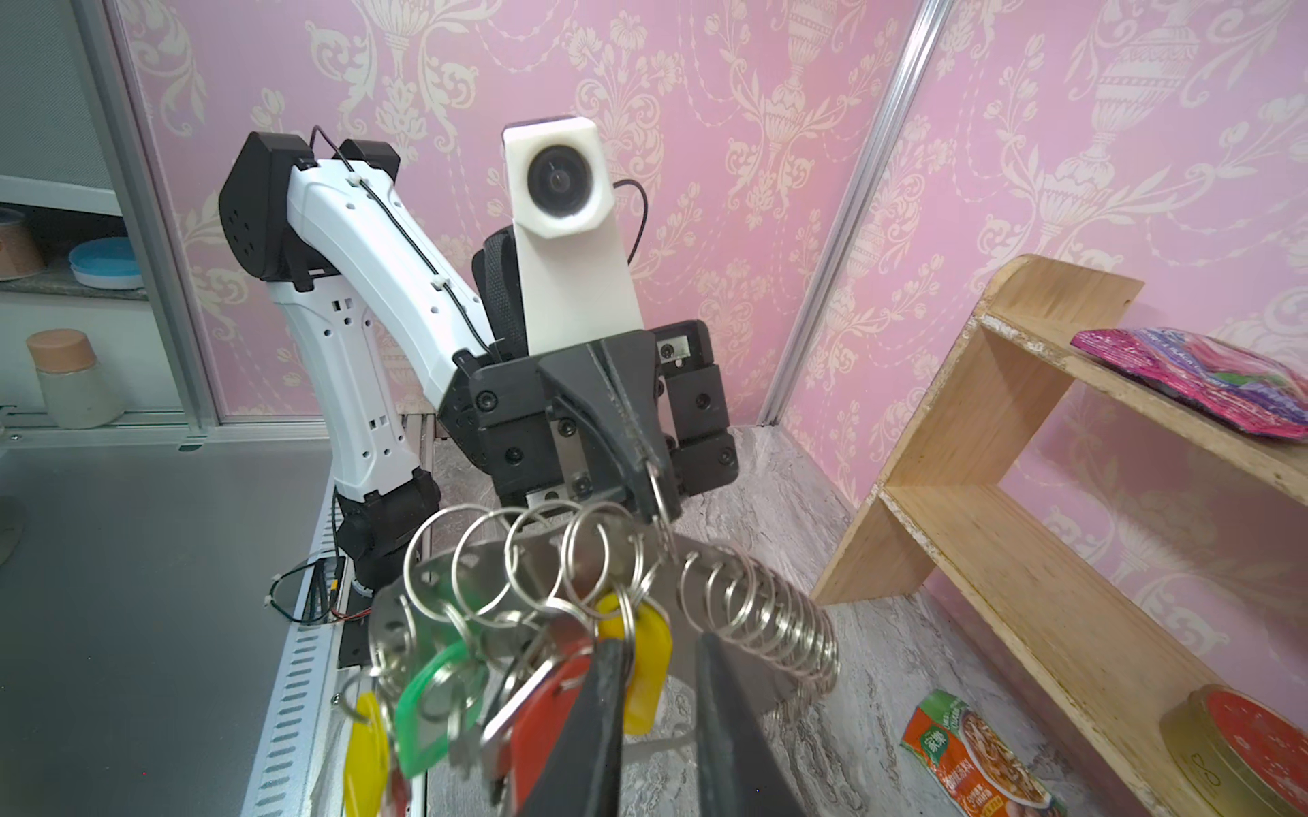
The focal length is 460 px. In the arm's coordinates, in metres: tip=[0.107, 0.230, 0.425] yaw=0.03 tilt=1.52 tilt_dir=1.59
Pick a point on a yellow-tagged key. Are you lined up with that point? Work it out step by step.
Yellow-tagged key: pixel (647, 690)
Going straight down, the gripper lands: below the picture
Gap right in the picture ≈ 0.004 m
Gap up in the picture ≈ 0.008 m
Picture right, in the arm's axes = (cos(yaw), sin(yaw)) = (cos(0.03), sin(0.03)) = (1.000, 0.030)
Picture up, in the arm's axes = (-sin(yaw), cos(yaw)) = (-0.030, 1.000)
Move = gap right × picture right + gap up × picture up = 0.004 × (1.000, 0.030) + 0.008 × (-0.030, 1.000) = (0.004, 0.008) m
Target = tip + move = (0.107, 0.230) + (0.004, 0.008) = (0.111, 0.238) m
Length of the move = √(0.004² + 0.008²) = 0.009 m
Lined up (within 0.02 m)? 0.009 < 0.02, so yes
